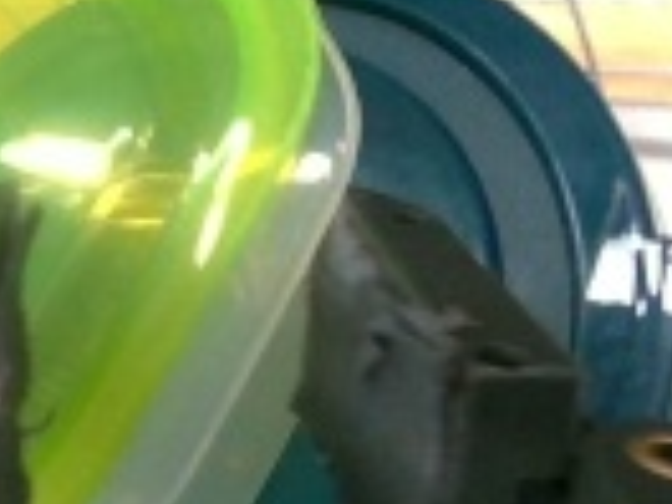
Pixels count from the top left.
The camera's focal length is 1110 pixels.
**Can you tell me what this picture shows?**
It is a blurry close-up of a shiny green and clear plastic item beside a dark, blocky object, with a large rounded blue item behind them.

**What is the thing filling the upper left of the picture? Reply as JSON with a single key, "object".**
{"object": "shiny, see-through green and clear plastic item with a curved rim"}

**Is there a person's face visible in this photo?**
No, there is no face in the photo.

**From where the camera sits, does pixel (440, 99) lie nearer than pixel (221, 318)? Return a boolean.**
false

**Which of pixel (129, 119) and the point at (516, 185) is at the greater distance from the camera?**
the point at (516, 185)

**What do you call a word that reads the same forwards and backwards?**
A palindrome

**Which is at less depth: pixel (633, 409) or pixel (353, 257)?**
pixel (353, 257)

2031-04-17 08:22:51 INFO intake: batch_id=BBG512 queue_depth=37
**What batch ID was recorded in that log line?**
The batch ID recorded is BBG512.

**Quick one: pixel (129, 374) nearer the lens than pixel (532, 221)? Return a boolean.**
true

